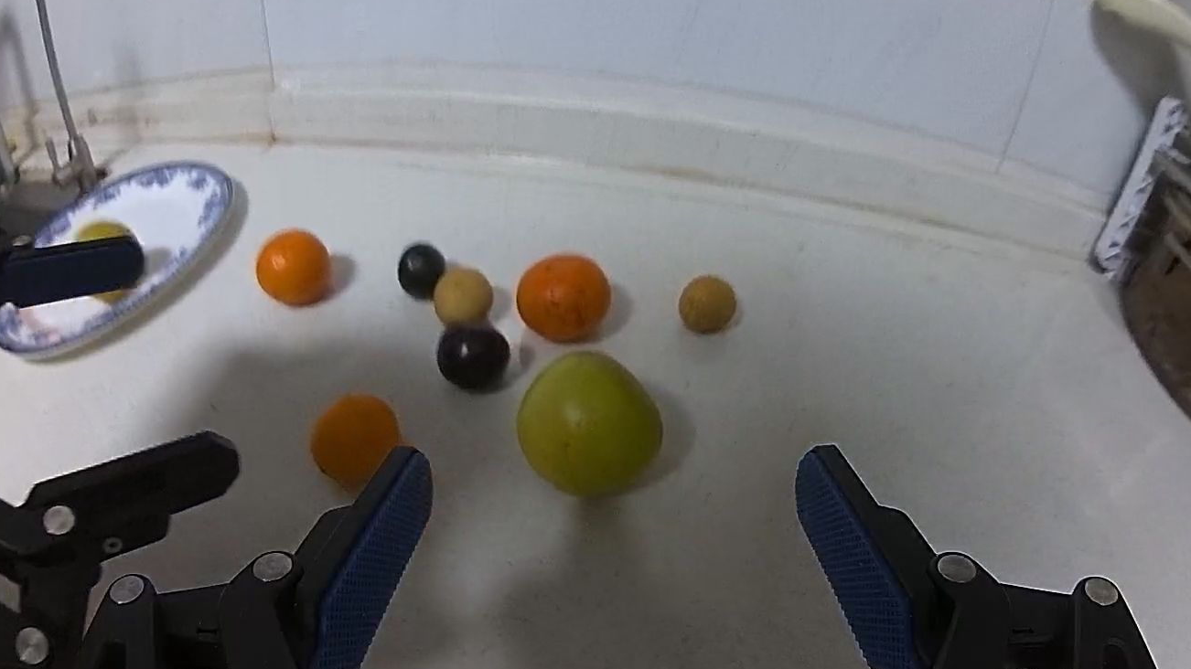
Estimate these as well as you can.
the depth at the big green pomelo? 17.4 cm, roughly.
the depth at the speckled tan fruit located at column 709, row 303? 25.7 cm, roughly.
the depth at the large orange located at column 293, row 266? 24.5 cm, roughly.
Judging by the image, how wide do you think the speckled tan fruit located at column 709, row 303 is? I'd say 2.7 cm.
